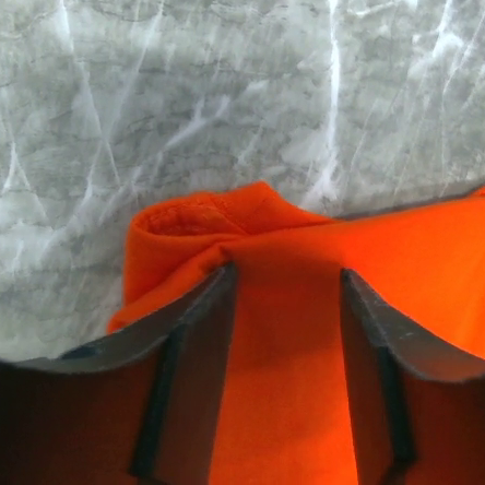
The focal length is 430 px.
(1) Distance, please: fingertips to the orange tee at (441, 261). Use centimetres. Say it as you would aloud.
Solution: Eight centimetres
